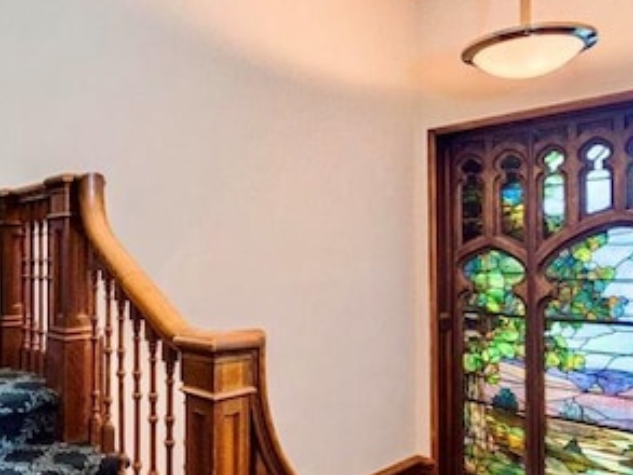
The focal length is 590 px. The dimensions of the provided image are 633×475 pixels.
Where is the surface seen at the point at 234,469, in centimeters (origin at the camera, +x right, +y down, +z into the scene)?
(-21, 58, 143)

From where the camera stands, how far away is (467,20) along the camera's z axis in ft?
13.6

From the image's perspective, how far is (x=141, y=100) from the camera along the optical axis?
8.66 feet

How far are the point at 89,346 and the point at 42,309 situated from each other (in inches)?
13.0

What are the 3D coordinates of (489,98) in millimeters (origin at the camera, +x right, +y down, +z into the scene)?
(1050, -861, 3994)

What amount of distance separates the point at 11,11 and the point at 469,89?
2.84 meters

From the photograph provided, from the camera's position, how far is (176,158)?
109 inches

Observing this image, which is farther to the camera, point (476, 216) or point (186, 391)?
point (476, 216)

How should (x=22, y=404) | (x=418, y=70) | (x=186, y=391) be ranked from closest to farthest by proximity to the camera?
(x=186, y=391)
(x=22, y=404)
(x=418, y=70)

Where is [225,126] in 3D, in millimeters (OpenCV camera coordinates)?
(-475, -556, 3000)

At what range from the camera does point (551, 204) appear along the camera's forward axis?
12.8ft

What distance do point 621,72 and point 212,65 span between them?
2216 millimetres

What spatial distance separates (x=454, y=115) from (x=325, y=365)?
1896 millimetres

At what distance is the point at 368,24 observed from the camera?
12.8ft

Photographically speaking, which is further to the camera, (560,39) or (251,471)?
(560,39)

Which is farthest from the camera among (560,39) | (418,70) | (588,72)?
(418,70)

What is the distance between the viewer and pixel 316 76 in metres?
3.52

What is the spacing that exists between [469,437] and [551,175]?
179cm

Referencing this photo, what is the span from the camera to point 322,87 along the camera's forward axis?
3.56m

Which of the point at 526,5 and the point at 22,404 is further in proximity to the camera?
the point at 526,5

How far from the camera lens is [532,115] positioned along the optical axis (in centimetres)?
382

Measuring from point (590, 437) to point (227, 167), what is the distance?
8.72ft

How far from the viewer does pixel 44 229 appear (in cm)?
202
